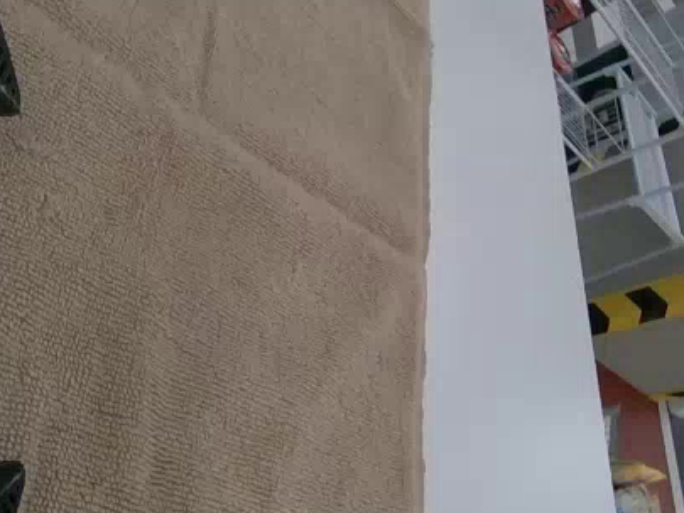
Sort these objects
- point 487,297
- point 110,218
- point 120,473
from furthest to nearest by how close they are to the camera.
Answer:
point 487,297 → point 110,218 → point 120,473

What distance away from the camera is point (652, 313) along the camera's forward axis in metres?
2.228

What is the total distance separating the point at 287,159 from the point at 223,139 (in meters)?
0.038

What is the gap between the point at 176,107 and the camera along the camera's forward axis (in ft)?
0.905

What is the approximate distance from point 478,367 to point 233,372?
18.0cm

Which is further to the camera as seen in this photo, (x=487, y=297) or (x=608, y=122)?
(x=608, y=122)

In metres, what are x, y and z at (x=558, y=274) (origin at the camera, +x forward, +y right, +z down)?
(0.512, 0.161, 0.014)

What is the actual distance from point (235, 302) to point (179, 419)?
54 millimetres

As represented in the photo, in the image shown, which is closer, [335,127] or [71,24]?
[71,24]

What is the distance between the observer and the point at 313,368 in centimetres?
28.0

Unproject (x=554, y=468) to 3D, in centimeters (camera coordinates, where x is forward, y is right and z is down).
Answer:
(40.9, 12.9, 12.9)

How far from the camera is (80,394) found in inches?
8.02

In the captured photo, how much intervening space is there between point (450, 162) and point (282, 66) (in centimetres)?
14.9

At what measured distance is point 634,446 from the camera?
2578mm

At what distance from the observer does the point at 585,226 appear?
8.086ft

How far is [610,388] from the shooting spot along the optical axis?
8.529ft

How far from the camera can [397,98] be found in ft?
1.360

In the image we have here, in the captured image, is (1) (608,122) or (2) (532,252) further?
(1) (608,122)

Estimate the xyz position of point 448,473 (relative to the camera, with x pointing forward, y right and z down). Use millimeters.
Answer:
(331, 52, 108)

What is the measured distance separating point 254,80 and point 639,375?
2674mm

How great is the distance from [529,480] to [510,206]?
19.7 cm

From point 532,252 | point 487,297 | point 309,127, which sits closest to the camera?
point 309,127

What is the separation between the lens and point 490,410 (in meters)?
0.378
